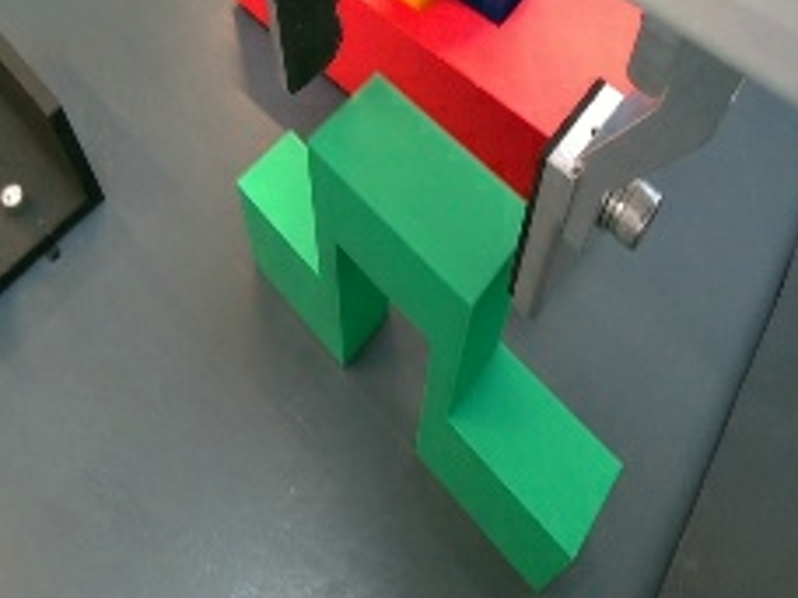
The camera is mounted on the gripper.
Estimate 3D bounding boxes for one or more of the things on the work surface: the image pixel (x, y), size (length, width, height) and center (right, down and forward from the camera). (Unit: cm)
1. green block: [383, 204]; [15.8, 3.2, 10.0]; [0.3, -0.1, 19.4] cm

